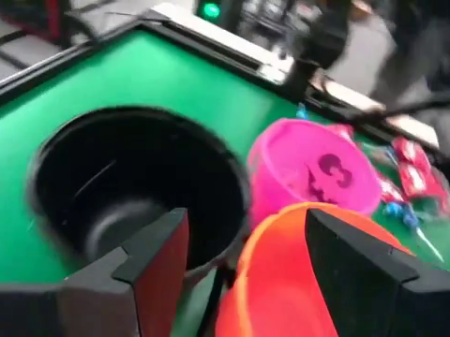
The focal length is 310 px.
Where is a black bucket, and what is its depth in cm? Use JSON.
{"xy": [132, 163], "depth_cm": 33.5}
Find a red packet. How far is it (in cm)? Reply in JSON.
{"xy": [410, 151], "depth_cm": 56.5}
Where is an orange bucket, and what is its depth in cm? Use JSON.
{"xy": [272, 307], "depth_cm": 32.0}
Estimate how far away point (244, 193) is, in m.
0.268
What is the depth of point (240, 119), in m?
0.557
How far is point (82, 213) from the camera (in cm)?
32.3
